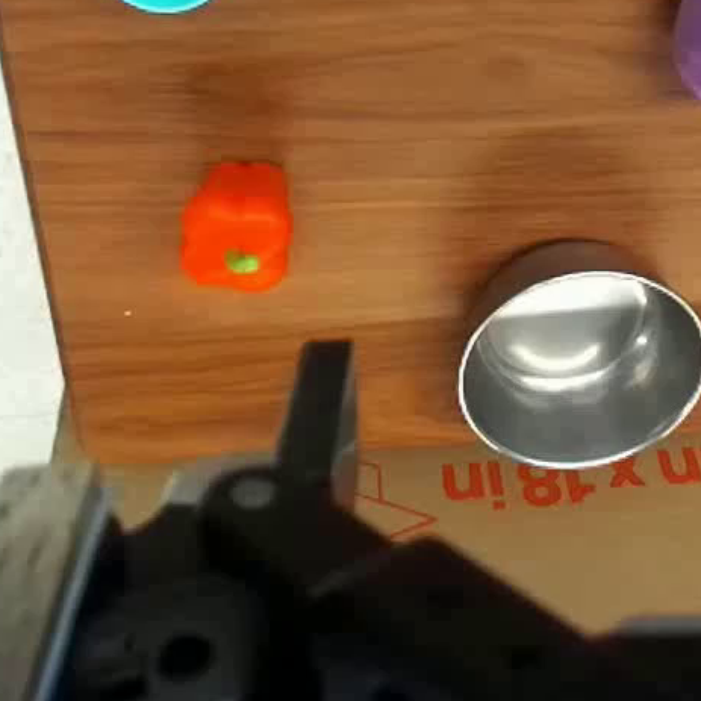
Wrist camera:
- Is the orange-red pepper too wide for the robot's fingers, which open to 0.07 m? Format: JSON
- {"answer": false}
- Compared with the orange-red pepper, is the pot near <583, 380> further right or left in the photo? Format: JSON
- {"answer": "right"}
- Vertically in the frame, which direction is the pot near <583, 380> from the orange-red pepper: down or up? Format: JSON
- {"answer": "down"}
